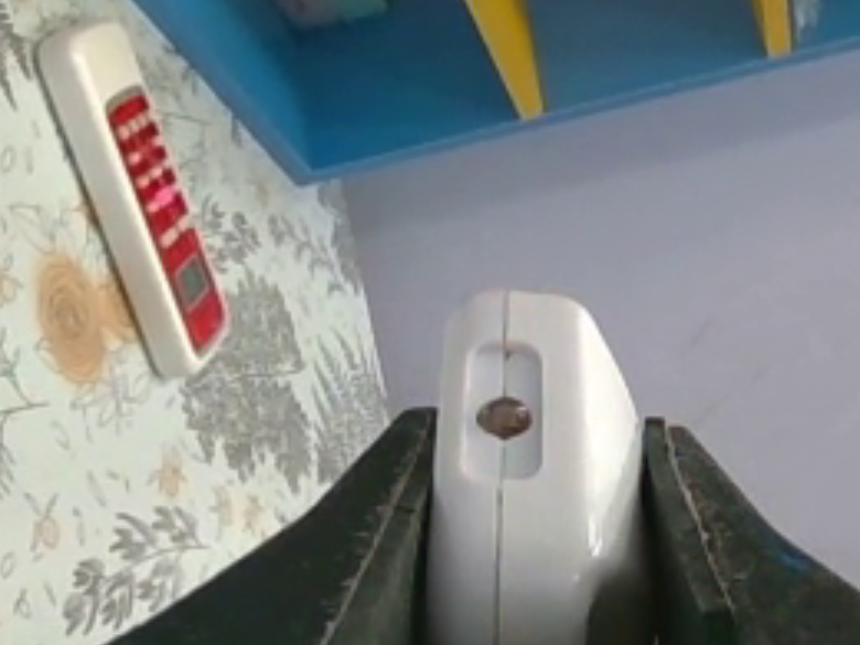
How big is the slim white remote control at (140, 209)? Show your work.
True size ≈ 13.0 cm
Opposite edges: (73, 27), (198, 365)
Apparent size = √((198 - 73)² + (365 - 27)²) = 360 px
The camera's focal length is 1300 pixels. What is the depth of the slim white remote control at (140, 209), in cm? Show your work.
Depth = focal length · true size / apparent size = 1300 · 13.0 / 360 = 46.9 cm
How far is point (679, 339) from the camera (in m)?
0.828
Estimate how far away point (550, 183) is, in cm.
84.5
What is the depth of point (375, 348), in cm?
85.0
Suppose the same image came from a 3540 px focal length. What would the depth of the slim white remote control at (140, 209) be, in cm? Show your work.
Depth = focal length · true size / apparent size = 3540 · 13.0 / 360 = 127.8 cm
